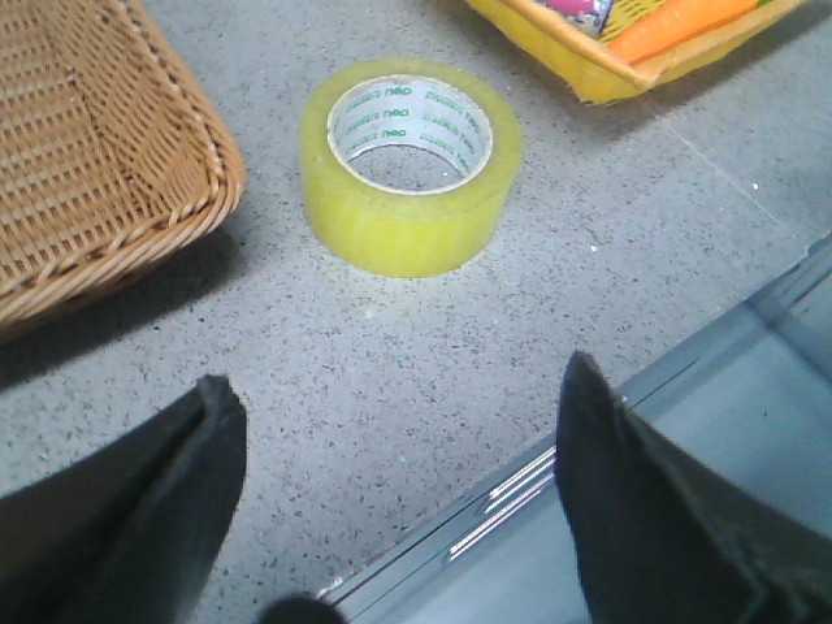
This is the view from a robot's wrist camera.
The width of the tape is 4.1 in.
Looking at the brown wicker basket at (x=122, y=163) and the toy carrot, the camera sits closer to the brown wicker basket.
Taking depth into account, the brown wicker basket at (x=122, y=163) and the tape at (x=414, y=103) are 6.1 in apart.
